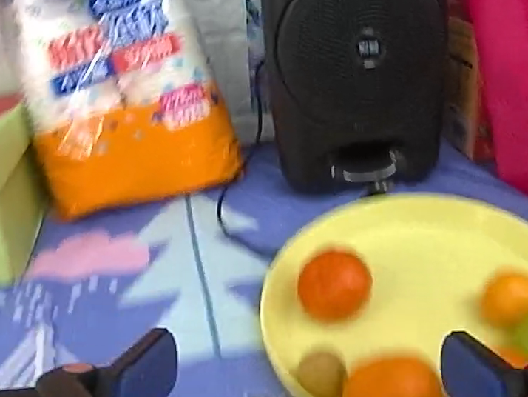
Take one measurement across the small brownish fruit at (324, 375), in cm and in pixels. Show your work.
Physical span ≈ 2.3 cm
Edges: (311, 396), (337, 355)
Span in the image = √((337 − 311)² + (396 − 355)²) = 49 px
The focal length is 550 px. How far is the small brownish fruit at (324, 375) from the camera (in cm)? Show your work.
Depth = focal length × physical span ÷ span in the image = 550 × 2.3 ÷ 49 = 25.8 cm
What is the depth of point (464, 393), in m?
0.123
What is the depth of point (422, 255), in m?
0.342
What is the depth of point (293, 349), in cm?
27.6
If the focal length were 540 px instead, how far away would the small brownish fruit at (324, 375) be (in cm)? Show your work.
Depth = focal length × physical span ÷ span in the image = 540 × 2.3 ÷ 49 = 25.3 cm
